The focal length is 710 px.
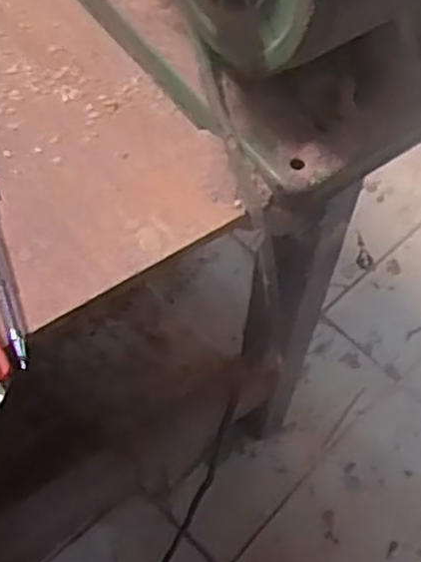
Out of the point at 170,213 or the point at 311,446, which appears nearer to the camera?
the point at 170,213

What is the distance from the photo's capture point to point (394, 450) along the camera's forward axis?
1.054 metres

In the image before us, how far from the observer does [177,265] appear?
1124 millimetres

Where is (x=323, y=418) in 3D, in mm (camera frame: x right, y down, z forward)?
(171, 208, 1062)

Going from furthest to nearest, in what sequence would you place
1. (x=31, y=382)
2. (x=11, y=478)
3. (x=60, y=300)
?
(x=11, y=478)
(x=31, y=382)
(x=60, y=300)

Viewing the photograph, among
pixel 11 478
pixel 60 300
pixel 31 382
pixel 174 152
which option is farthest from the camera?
pixel 11 478

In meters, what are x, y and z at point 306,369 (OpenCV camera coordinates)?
(0.149, 0.138, 1.097)

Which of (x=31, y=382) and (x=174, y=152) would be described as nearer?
(x=174, y=152)

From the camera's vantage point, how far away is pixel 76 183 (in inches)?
14.86

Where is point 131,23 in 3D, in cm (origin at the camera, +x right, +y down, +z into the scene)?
(-4.6, -14.9, 41.9)

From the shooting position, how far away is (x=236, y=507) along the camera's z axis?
1022mm

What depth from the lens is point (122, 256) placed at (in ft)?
1.193

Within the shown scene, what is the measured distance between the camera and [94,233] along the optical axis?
0.366 m

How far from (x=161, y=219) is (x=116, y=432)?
0.581 metres

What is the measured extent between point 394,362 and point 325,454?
0.632 feet

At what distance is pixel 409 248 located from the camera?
1235 millimetres

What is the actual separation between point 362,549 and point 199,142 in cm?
76.1

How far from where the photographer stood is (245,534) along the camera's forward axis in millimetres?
1017

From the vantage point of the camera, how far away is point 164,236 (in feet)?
1.218

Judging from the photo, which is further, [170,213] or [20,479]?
[20,479]

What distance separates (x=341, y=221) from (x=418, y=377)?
1.901 ft

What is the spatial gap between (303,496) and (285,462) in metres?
0.059

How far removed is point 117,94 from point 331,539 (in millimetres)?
761
